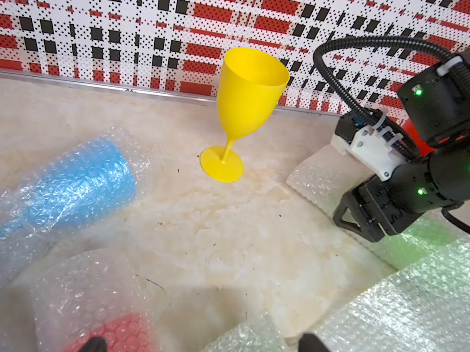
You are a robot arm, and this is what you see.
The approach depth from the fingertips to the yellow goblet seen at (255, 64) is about 356 mm.
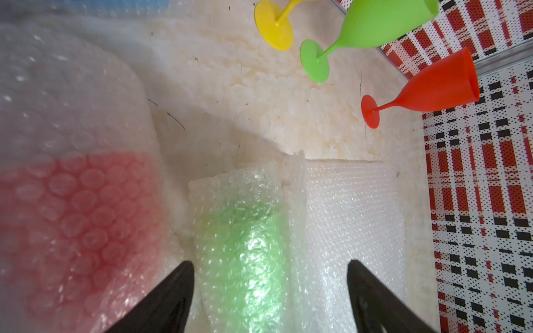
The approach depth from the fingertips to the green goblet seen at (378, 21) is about 218 mm.
